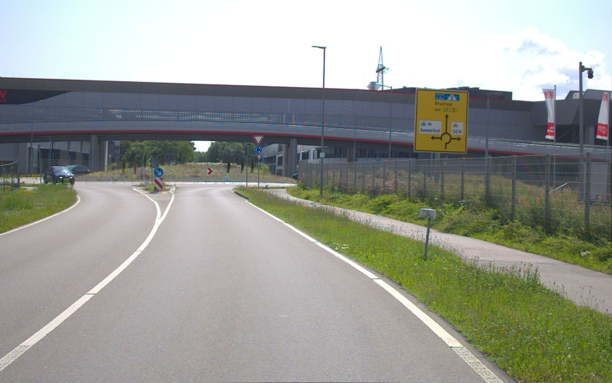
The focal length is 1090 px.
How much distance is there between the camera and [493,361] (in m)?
8.75

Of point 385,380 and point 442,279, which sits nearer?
point 385,380

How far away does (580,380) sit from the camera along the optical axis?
7.45 m

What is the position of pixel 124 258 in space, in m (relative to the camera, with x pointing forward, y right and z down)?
(18.71, -3.07, 1.20)

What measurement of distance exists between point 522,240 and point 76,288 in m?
13.3

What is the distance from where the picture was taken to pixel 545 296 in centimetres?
1317

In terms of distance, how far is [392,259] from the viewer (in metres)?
16.9

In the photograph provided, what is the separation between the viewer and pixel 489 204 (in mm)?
29991

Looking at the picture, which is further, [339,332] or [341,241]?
[341,241]

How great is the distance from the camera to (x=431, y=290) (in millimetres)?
13229

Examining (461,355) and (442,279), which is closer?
(461,355)

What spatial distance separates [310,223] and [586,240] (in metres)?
8.82

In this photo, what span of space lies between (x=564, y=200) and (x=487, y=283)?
1162 centimetres

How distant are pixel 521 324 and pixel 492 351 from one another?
59.9 inches

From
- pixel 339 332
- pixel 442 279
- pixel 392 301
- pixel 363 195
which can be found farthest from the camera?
pixel 363 195

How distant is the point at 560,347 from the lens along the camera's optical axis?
919 cm

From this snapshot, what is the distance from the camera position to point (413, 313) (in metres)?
11.6

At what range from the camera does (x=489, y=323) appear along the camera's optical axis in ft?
35.3

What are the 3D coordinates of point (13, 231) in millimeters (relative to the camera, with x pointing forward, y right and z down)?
(26396, -7031, 1044)

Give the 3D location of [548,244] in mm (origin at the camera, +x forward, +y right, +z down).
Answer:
(23172, 5178, 1206)

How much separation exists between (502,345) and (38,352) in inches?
152

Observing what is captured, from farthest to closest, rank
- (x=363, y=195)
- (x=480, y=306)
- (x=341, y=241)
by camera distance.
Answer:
(x=363, y=195) > (x=341, y=241) > (x=480, y=306)

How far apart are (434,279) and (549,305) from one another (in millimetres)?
2497
